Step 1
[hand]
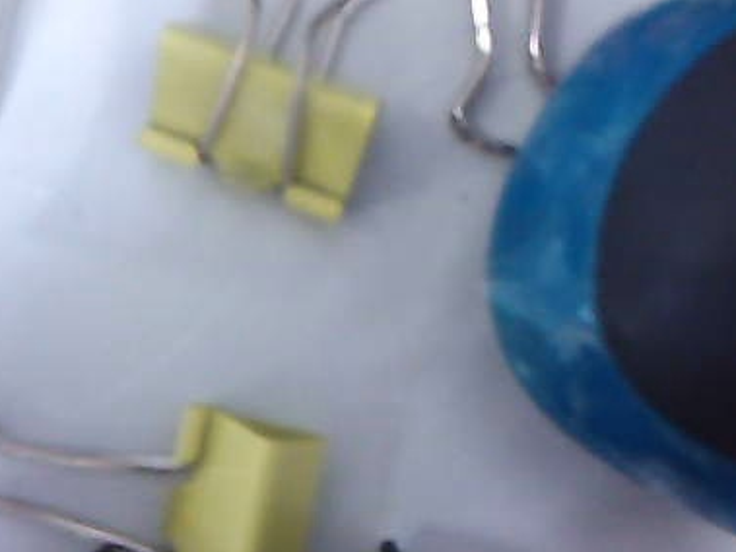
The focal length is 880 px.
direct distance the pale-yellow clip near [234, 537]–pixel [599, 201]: 5.2 cm
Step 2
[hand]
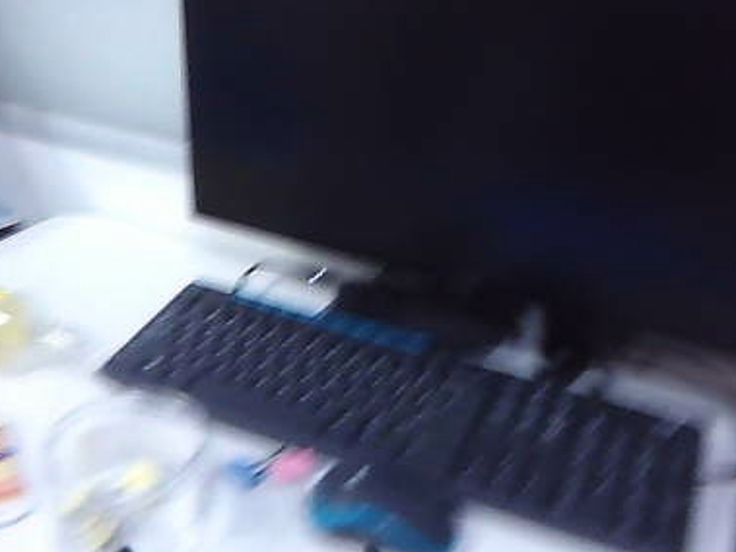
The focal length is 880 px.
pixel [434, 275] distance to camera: 71.0 cm
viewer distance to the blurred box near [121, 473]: 61.6 cm
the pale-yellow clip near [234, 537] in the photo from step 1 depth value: 9.7 cm
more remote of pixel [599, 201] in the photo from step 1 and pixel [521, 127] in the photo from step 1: pixel [521, 127] in the photo from step 1
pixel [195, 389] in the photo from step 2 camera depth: 67.4 cm
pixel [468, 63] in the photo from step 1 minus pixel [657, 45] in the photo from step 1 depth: 2.3 cm
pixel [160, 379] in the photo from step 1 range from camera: 10.7 cm
